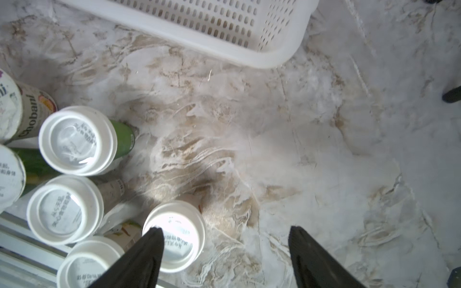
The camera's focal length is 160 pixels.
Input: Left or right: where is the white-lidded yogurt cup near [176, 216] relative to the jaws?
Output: Left.
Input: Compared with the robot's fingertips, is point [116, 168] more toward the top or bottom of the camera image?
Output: Top.
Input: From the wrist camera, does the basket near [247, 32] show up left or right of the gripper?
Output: Right.
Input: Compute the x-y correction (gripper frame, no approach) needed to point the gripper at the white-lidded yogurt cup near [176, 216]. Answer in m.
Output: Left: 0.056 meters and down: 0.057 meters.
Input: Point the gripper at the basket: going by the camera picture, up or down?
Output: Up.
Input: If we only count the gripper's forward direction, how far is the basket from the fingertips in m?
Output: 0.225 meters.
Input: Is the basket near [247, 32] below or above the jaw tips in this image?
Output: Above.
